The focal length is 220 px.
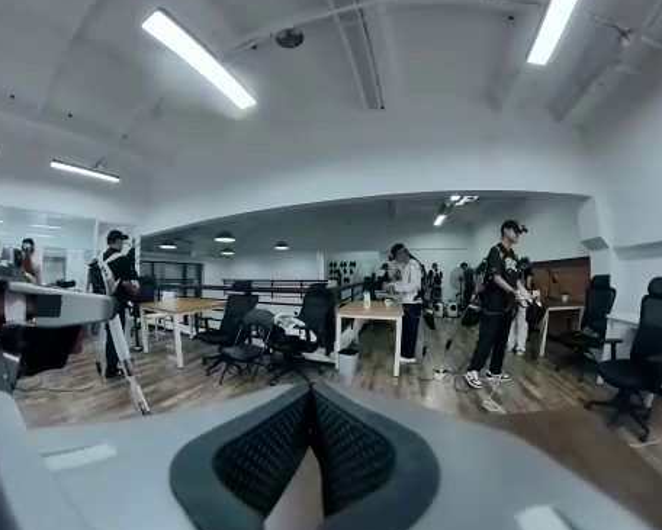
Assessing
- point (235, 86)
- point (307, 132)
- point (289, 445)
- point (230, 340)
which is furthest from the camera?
point (307, 132)

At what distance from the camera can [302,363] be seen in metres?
2.739

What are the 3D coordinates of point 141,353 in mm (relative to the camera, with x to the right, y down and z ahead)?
(-2984, 1387, 2598)

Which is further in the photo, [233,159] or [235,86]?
[233,159]

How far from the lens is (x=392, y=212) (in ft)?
17.059

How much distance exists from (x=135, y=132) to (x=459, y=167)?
5.350 m

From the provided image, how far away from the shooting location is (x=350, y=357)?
2.462 m

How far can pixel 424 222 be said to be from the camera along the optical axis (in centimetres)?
512.6

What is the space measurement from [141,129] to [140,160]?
118.9cm

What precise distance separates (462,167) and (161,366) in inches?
184.46

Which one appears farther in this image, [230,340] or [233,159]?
[233,159]

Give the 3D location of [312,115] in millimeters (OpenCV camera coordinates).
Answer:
(-237, -2239, 2945)

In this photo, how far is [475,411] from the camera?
1.503 meters

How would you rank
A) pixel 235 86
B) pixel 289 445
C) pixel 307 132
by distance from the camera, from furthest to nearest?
1. pixel 307 132
2. pixel 235 86
3. pixel 289 445

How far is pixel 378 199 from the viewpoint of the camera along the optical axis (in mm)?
2851

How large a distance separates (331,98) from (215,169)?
7.389 ft

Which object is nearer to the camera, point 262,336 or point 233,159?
point 262,336

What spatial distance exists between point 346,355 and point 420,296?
1189mm

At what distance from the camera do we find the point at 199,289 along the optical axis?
172.40 inches

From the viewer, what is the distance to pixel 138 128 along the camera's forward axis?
278.0 cm

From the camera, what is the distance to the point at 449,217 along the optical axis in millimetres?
4986

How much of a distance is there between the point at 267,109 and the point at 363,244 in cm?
360.7

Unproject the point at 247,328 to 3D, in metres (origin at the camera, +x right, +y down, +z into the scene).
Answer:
(-1.041, 0.799, 2.556)
